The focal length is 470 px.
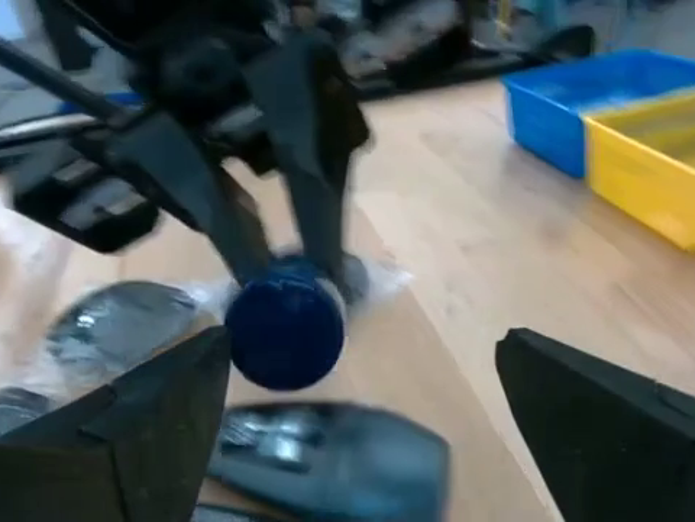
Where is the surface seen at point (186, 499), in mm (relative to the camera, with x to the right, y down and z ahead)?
(-29, 42, 81)

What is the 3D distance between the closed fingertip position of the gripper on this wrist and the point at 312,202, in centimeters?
4.5

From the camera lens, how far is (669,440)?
6.4 centimetres

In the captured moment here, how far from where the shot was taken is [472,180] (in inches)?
16.00

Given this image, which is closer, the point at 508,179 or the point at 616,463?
the point at 616,463

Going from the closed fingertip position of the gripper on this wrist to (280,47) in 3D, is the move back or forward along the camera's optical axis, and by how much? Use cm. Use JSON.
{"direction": "forward", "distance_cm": 3.6}

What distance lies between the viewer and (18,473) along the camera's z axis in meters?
0.041

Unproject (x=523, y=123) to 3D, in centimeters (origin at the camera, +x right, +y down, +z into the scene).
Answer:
(15.6, -12.2, 43.2)

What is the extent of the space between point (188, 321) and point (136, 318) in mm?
30

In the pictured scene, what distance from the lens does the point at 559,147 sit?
15.46 inches

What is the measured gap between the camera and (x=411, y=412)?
0.222 metres

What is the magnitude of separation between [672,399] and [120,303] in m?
0.279

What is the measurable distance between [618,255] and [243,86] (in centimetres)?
26.1

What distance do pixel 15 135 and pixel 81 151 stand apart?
0.488 m

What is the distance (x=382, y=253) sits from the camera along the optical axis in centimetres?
33.0

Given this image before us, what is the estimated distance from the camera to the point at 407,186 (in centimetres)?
40.6

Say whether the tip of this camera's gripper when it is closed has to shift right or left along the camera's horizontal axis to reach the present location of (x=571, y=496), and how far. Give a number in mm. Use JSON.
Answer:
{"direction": "right", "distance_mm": 35}

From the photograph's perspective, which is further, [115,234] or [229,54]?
[115,234]

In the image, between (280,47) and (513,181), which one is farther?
(513,181)

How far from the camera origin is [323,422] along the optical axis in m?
0.174

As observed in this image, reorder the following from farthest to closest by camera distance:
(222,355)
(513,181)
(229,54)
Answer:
(513,181)
(229,54)
(222,355)

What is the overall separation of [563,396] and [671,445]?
2.2 cm

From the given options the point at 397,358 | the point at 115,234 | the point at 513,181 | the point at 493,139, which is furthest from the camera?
the point at 493,139

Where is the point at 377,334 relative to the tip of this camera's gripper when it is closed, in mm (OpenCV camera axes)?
(13, 22, 157)

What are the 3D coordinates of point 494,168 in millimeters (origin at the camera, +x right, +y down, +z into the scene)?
(127, -80, 421)

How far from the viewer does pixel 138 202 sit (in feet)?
0.637

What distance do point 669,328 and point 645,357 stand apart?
0.097ft
